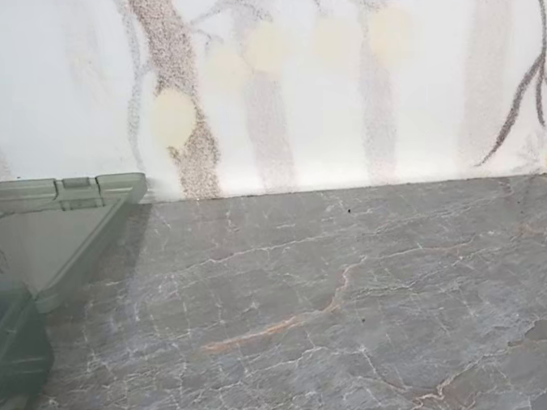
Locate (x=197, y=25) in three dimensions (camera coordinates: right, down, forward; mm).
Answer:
(-49, -120, 444)

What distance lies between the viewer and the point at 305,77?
1.474 feet

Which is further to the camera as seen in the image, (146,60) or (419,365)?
(146,60)

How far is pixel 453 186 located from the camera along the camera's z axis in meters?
0.471

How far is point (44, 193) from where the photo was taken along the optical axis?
502mm

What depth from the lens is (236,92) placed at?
45.9cm

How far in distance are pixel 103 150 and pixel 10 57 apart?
0.266 feet

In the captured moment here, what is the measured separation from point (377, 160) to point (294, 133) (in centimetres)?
7.2

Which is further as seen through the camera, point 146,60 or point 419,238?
point 146,60

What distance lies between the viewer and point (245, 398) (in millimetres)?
292

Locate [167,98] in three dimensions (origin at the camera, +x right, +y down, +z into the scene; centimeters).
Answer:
(-7.4, -7.4, 46.6)

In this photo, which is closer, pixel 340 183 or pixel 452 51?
pixel 452 51

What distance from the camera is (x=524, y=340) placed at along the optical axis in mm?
293

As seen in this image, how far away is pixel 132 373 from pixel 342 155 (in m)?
0.238

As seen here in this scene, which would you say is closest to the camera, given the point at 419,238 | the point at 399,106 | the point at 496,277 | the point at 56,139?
the point at 496,277

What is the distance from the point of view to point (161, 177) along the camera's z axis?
49.1 cm

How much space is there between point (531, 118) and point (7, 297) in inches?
15.34

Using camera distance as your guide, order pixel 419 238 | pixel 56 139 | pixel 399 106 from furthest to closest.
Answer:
pixel 56 139
pixel 399 106
pixel 419 238

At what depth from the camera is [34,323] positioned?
0.308 m

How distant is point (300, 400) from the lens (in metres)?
0.283

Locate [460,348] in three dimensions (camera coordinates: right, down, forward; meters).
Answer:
(0.108, 0.077, 0.296)

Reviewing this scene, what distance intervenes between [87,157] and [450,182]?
11.78 inches

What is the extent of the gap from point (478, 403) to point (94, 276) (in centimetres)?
27.1
